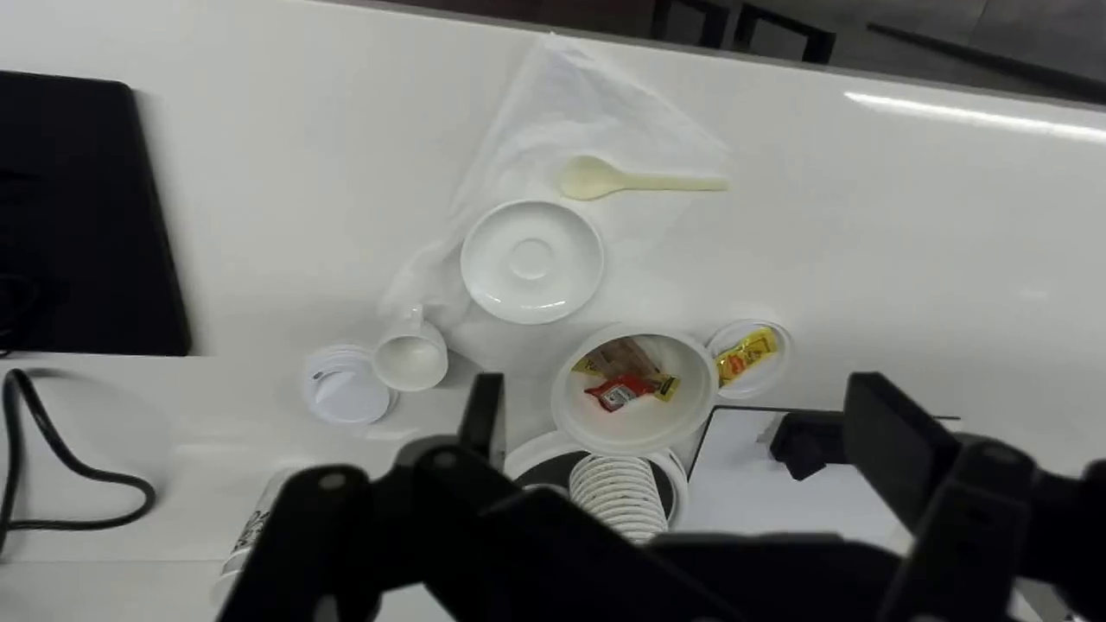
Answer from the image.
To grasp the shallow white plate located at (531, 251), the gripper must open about 12 centimetres.
